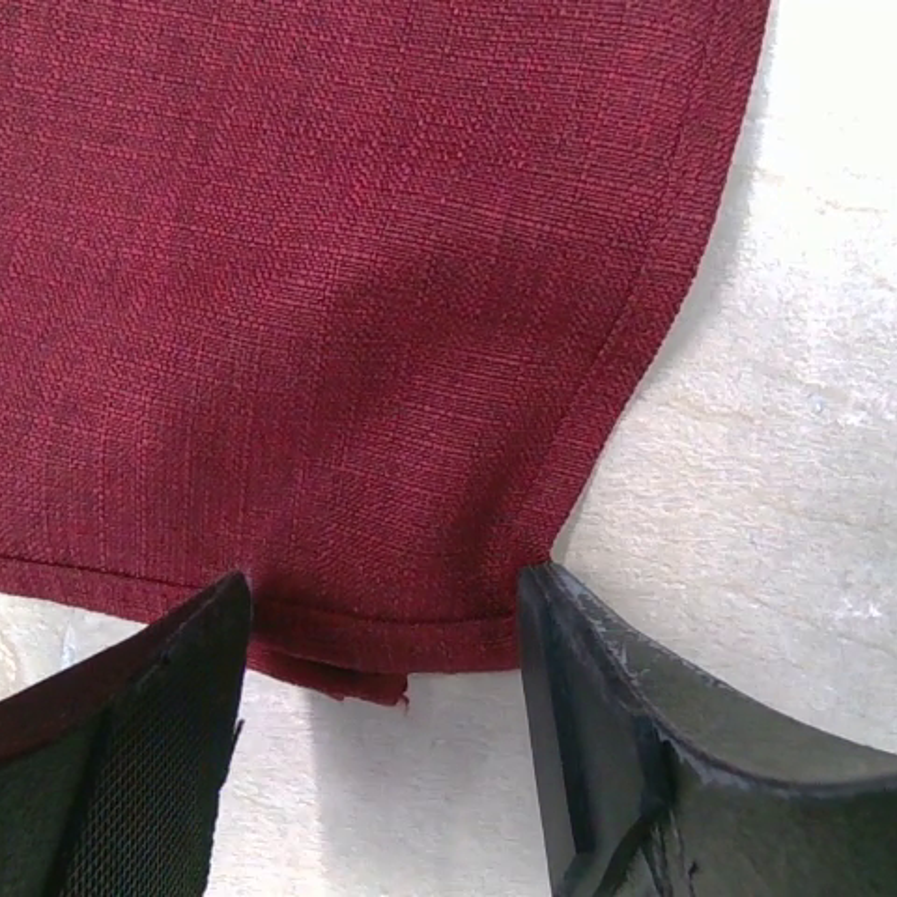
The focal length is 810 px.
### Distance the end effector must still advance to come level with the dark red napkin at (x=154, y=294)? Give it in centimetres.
3.9 centimetres

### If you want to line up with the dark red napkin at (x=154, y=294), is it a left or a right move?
left

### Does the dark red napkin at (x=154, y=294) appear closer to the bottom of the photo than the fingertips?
no

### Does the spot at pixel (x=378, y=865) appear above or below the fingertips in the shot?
below

